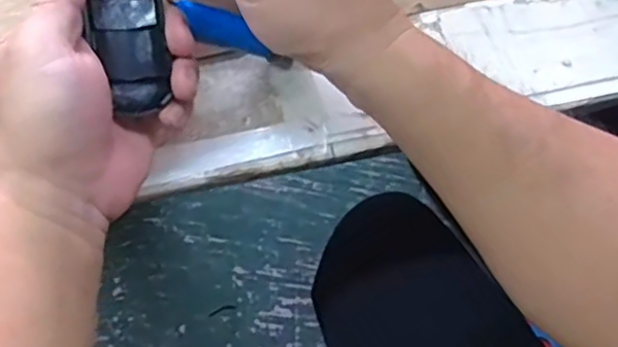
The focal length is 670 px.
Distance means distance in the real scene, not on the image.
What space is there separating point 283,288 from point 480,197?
797 millimetres

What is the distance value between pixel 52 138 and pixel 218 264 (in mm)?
831

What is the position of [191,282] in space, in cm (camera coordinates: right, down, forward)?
(-19.4, 17.7, 109.5)

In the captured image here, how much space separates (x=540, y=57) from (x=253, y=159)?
187 mm

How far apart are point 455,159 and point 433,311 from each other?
0.727ft

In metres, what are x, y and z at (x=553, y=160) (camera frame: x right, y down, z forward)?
(0.114, -0.007, 0.318)

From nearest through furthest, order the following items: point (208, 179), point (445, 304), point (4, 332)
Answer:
point (4, 332), point (208, 179), point (445, 304)

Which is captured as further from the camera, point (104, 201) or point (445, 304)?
point (445, 304)

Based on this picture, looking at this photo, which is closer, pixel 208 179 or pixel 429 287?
pixel 208 179

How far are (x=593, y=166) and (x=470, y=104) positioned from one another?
0.204 feet

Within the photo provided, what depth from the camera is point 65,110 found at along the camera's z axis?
11.46 inches

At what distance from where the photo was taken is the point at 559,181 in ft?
1.04

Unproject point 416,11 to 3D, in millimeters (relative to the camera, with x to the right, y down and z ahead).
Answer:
(68, -103, 421)

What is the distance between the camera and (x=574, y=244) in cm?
32.3

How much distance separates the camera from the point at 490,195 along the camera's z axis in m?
0.33

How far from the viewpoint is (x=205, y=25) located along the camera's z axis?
0.37 m

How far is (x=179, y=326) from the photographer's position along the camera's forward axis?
1076 millimetres

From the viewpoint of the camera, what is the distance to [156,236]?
3.629 feet

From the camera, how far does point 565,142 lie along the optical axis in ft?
1.04

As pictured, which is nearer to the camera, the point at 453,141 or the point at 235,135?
the point at 453,141

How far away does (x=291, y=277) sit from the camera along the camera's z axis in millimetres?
1109

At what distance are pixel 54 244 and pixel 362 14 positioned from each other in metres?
0.18

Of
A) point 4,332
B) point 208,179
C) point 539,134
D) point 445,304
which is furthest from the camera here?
point 445,304
